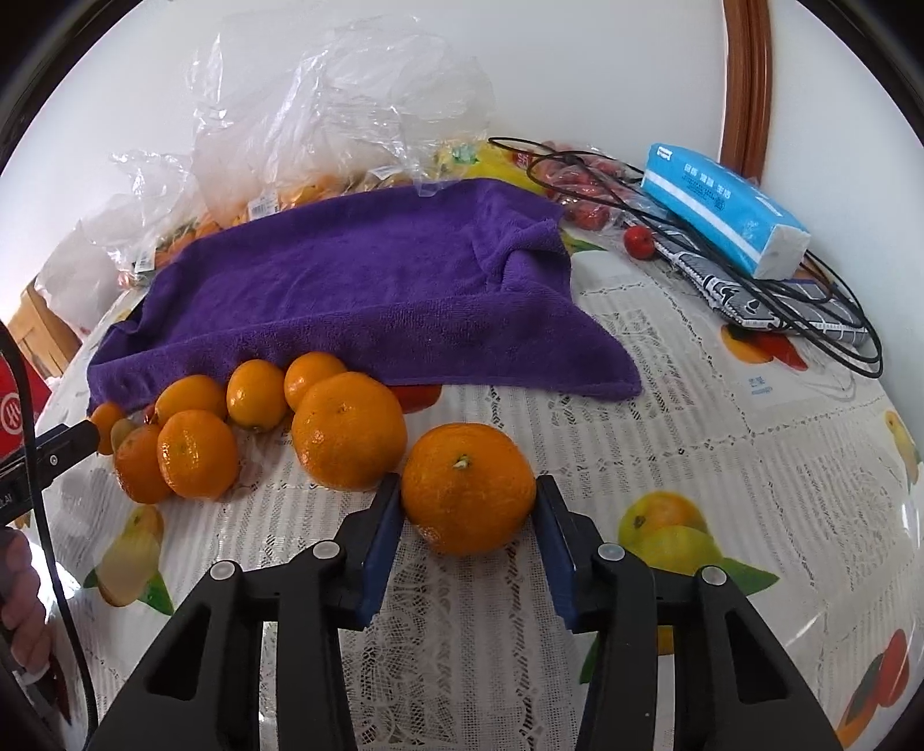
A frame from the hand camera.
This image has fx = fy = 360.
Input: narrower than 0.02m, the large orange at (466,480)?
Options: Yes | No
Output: No
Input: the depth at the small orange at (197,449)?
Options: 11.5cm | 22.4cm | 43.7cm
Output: 11.5cm
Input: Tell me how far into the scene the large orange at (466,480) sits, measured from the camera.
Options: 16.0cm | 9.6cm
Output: 9.6cm
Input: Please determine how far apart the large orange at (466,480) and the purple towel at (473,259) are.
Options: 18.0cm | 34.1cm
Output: 18.0cm
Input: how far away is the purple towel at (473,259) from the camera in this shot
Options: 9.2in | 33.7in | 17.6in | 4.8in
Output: 9.2in
